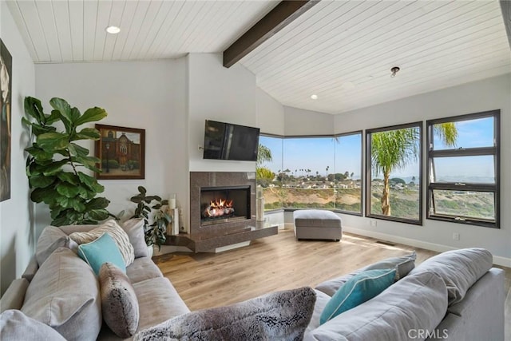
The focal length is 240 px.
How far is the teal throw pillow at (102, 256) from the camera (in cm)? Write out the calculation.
Endpoints: (106, 232), (124, 272)
True size ≈ 30.3 cm
Size in pixels = √((124 - 106)² + (272 - 232)²) = 44 px
Depth = focal length · true size / size in pixels = 240 · 30.3 / 44 = 165.3 cm
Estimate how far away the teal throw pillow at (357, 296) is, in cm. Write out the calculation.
Endpoints: (321, 312), (396, 273)
True size ≈ 38.2 cm
Size in pixels = √((396 - 321)² + (312 - 273)²) = 85 px
Depth = focal length · true size / size in pixels = 240 · 38.2 / 85 = 107.9 cm
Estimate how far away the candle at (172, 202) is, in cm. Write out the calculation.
Endpoints: (171, 194), (172, 209)
True size ≈ 23.3 cm
Size in pixels = √((172 - 171)² + (209 - 194)²) = 15 px
Depth = focal length · true size / size in pixels = 240 · 23.3 / 15 = 372.8 cm
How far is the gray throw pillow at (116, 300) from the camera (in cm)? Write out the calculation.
Endpoints: (113, 264), (122, 338)
True size ≈ 35.0 cm
Size in pixels = √((122 - 113)² + (338 - 264)²) = 75 px
Depth = focal length · true size / size in pixels = 240 · 35.0 / 75 = 112.0 cm
